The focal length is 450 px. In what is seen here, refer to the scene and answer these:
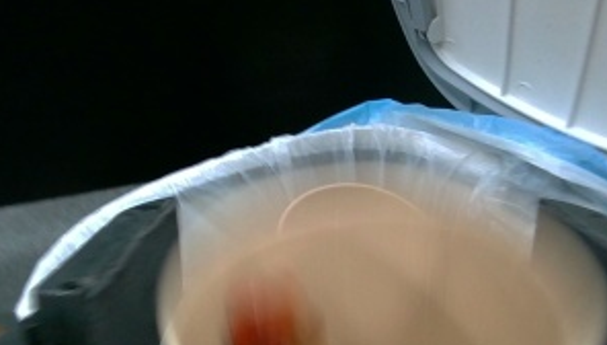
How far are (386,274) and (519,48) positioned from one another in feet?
0.362

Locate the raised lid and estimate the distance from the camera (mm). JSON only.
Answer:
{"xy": [599, 40], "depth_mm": 150}

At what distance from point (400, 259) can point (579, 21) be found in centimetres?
10.3

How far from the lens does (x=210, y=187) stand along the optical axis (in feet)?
0.664

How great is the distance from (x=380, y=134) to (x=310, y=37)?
0.501m

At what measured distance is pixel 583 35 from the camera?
154 mm

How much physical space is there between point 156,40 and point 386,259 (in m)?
0.665

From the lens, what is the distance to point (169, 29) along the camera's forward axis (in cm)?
69.7

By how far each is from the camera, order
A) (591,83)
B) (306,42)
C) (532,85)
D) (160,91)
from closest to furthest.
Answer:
(591,83) → (532,85) → (306,42) → (160,91)

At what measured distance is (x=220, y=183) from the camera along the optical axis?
0.671ft

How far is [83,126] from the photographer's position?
0.826m

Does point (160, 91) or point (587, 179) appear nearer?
point (587, 179)

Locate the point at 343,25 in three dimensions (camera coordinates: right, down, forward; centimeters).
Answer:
(6.1, -22.1, 68.2)

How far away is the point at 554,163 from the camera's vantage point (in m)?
0.171

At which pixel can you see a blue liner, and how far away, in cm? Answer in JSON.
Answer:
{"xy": [456, 126], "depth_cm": 20.7}

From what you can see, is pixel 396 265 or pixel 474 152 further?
pixel 474 152

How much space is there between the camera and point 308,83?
743 millimetres

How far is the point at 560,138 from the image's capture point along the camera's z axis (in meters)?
0.176

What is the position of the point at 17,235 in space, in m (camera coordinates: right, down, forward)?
(-0.863, 0.189, 1.347)
